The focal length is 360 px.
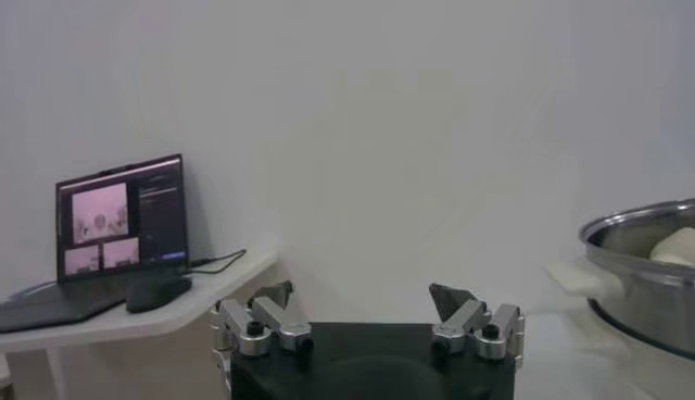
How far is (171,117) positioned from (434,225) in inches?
25.78

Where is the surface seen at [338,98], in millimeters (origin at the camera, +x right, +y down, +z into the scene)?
(-23, -217, 752)

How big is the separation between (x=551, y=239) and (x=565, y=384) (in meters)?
0.28

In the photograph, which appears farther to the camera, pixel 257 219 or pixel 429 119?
pixel 257 219

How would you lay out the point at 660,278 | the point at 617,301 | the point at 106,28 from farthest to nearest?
the point at 106,28 > the point at 617,301 > the point at 660,278

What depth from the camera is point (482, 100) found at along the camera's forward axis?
2.267ft

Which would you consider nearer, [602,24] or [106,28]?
[602,24]

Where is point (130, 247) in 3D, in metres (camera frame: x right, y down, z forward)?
(-0.506, 0.106, 0.821)

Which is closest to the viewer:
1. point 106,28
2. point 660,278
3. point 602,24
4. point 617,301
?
point 660,278

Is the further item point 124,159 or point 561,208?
point 124,159

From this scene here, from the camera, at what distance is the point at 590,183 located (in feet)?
2.16

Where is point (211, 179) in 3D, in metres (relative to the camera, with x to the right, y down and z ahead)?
(-0.322, -0.050, 0.830)

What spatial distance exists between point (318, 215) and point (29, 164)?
2.657ft

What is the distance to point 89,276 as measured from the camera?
0.84 m

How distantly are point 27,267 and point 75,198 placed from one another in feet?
0.95

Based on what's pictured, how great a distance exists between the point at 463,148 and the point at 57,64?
1.01 meters

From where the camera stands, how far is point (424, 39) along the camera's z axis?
704mm

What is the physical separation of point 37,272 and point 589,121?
1.37 m

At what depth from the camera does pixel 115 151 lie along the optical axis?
0.88 metres

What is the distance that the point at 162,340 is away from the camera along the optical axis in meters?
0.89

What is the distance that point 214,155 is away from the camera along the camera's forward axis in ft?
2.70

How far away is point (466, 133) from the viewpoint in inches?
27.63

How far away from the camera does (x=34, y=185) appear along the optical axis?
0.94 m
